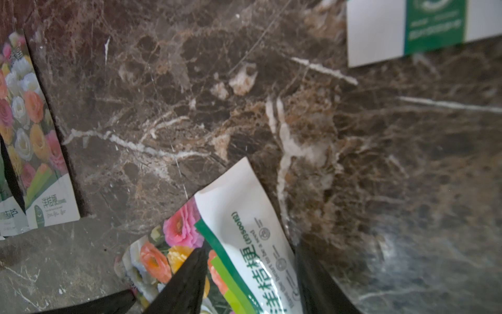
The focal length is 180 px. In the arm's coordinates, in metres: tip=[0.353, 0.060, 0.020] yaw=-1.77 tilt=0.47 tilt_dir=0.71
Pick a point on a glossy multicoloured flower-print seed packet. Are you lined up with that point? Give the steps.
Glossy multicoloured flower-print seed packet: at (227, 215)
Spot straight below the gripper: (254, 250)
Error right in the picture ≈ -0.016 m
Error up in the picture ≈ 0.017 m
Picture right, in the arm's axes = (cos(yaw), sin(yaw)) = (cos(-1.77), sin(-1.77)) = (-0.198, -0.980)
Picture up, in the arm's axes = (-sin(yaw), cos(yaw)) = (0.980, -0.198)
Move = error right × picture right + error up × picture up = -0.016 × (-0.198, -0.980) + 0.017 × (0.980, -0.198) = (0.020, 0.012) m
Target = tip + move = (0.353, 0.060) + (0.020, 0.012) = (0.373, 0.072) m
Distance to move = √(0.020² + 0.012²) = 0.023 m
Lined up (within 0.02 m)? 0.023 ≥ 0.02, so no
